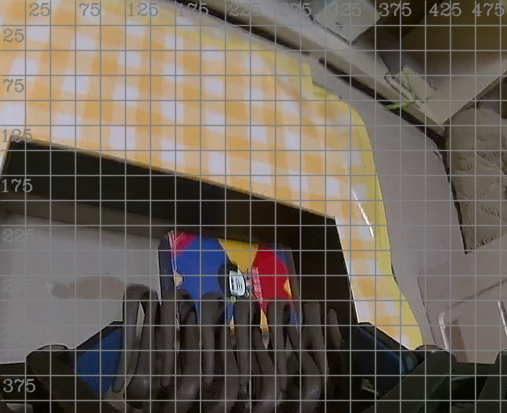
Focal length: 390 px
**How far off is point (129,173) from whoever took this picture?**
7.1 inches

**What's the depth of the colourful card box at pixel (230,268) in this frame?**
9.5 inches

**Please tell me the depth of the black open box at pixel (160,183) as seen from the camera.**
7.6 inches

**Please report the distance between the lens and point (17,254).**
7.1 inches

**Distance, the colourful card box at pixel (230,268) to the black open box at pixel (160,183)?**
3.1 inches

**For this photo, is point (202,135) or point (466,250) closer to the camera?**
point (202,135)

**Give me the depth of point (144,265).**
8.8 inches

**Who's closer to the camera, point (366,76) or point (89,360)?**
point (89,360)

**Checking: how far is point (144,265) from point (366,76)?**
19.5 inches

